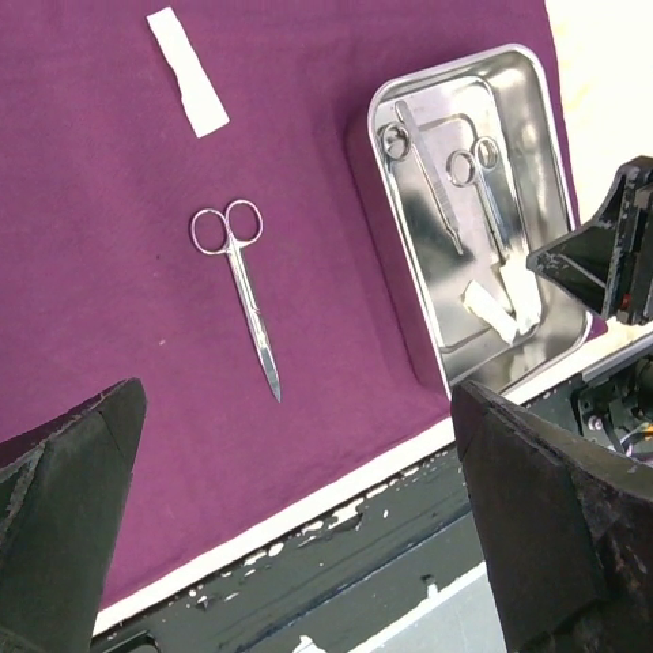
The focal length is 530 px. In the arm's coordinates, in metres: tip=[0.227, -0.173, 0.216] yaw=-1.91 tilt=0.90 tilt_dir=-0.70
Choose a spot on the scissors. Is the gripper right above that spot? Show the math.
Scissors: pixel (231, 245)
Where the gripper would land: (171, 342)
Error right in the image ≈ 0.040 m
Error up in the image ≈ 0.062 m
Image right, in the arm's axes = (cos(yaw), sin(yaw)) = (cos(-1.91), sin(-1.91)) = (-0.333, -0.943)
Image up, in the arm's axes = (-sin(yaw), cos(yaw)) = (0.943, -0.333)
Move = error right * image right + error up * image up = 0.040 * (-0.333, -0.943) + 0.062 * (0.943, -0.333) = (0.045, -0.058) m
New position = tip + move = (0.227, -0.173) + (0.045, -0.058) = (0.272, -0.231) m
Length of the move = sqrt(0.045^2 + (-0.058)^2) = 0.073 m
Lined up (within 0.02 m)? 0.073 >= 0.02, so no
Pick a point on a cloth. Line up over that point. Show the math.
Cloth: pixel (33, 170)
Where the gripper would land: (171, 342)
Error right in the image ≈ -0.076 m
Error up in the image ≈ 0.099 m
Image right, in the arm's axes = (cos(yaw), sin(yaw)) = (cos(-1.91), sin(-1.91)) = (-0.333, -0.943)
Image up, in the arm's axes = (-sin(yaw), cos(yaw)) = (0.943, -0.333)
Move = error right * image right + error up * image up = -0.076 * (-0.333, -0.943) + 0.099 * (0.943, -0.333) = (0.119, 0.039) m
New position = tip + move = (0.227, -0.173) + (0.119, 0.039) = (0.346, -0.134) m
Length of the move = sqrt(0.119^2 + 0.039^2) = 0.125 m
Lined up already (within 0.02 m)? 0.125 >= 0.02, so no
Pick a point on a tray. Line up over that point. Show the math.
Tray: pixel (486, 98)
Where the gripper would land: (171, 342)
Error right in the image ≈ 0.249 m
Error up in the image ≈ 0.185 m
Image right, in the arm's axes = (cos(yaw), sin(yaw)) = (cos(-1.91), sin(-1.91)) = (-0.333, -0.943)
Image up, in the arm's axes = (-sin(yaw), cos(yaw)) = (0.943, -0.333)
Move = error right * image right + error up * image up = 0.249 * (-0.333, -0.943) + 0.185 * (0.943, -0.333) = (0.092, -0.296) m
New position = tip + move = (0.227, -0.173) + (0.092, -0.296) = (0.319, -0.469) m
Length of the move = sqrt(0.092^2 + (-0.296)^2) = 0.310 m
Lined up already (within 0.02 m)? 0.310 >= 0.02, so no
